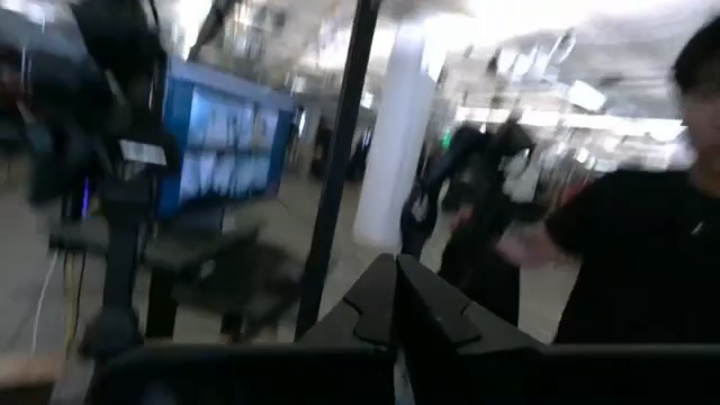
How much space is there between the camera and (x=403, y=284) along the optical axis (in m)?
0.090

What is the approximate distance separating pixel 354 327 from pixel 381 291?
0.017m

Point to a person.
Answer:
[641, 259]

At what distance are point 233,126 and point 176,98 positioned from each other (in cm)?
22.8

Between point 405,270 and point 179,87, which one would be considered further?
point 179,87

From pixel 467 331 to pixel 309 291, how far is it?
2.522 feet

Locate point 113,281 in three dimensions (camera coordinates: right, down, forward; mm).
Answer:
(-410, 124, 591)

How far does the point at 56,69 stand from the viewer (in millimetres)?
324

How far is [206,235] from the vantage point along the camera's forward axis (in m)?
1.028

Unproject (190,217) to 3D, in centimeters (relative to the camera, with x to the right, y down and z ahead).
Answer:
(-47.9, 3.2, 100.7)

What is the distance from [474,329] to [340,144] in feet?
2.189

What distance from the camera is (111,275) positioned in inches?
23.12

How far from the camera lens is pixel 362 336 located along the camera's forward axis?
0.197 feet

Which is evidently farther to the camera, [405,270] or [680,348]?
[405,270]

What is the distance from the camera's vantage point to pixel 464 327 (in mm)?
64

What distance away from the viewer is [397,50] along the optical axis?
10.847 ft

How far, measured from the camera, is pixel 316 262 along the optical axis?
781 millimetres

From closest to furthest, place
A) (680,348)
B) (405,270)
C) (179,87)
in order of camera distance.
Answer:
(680,348) < (405,270) < (179,87)
